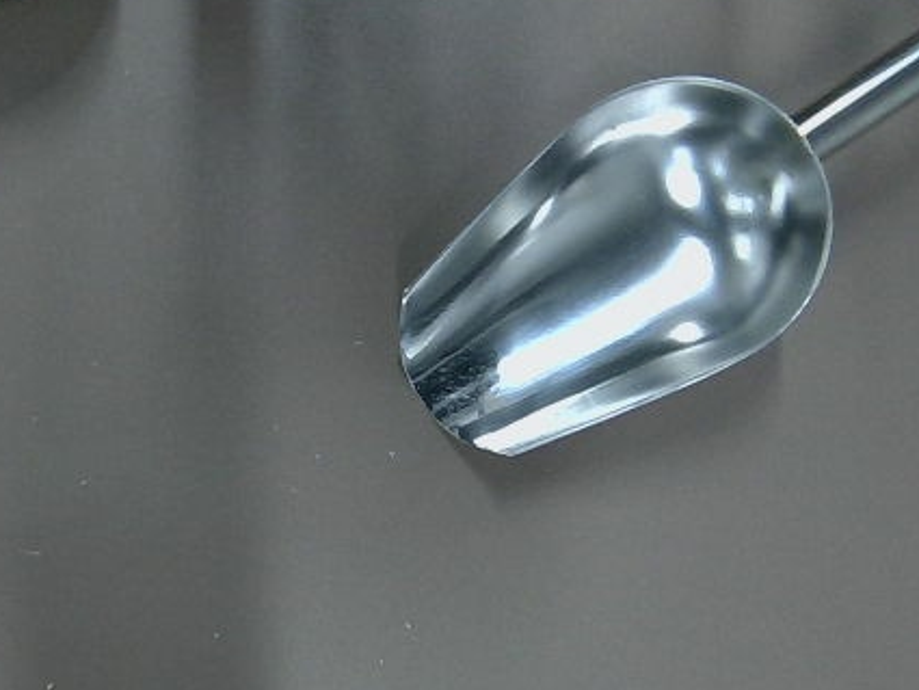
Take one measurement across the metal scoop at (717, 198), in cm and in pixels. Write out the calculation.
Actual size: about 9.3 cm
Opposite edges: (663, 81), (780, 332)
Size in pixels = sqrt((780 - 663)^2 + (332 - 81)^2) = 277 px
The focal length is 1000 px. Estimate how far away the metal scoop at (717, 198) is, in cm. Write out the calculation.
Distance from the camera = focal length * actual size / size in pixels = 1000 * 9.3 / 277 = 33.6 cm
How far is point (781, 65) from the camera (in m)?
0.370
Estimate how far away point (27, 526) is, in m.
0.372
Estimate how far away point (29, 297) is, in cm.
37.6
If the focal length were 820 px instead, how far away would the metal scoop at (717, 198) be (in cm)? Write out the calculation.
Distance from the camera = focal length * actual size / size in pixels = 820 * 9.3 / 277 = 27.5 cm
